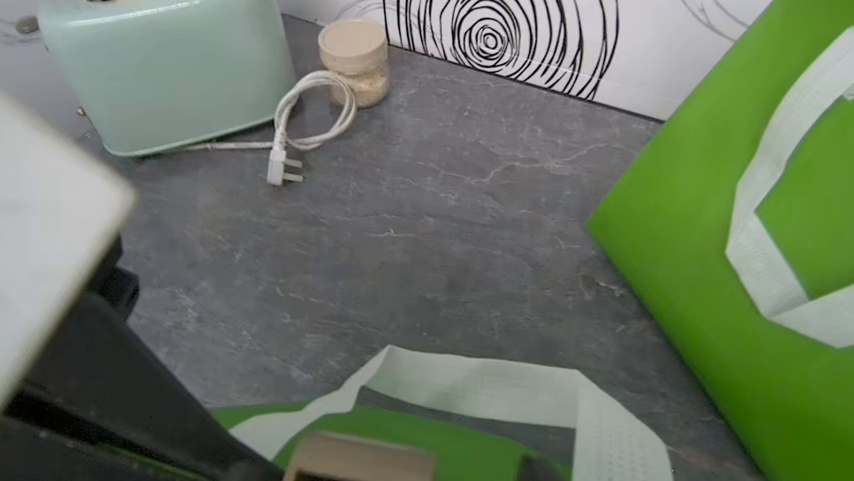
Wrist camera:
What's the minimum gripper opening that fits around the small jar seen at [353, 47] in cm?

Approx. 7.3 centimetres.

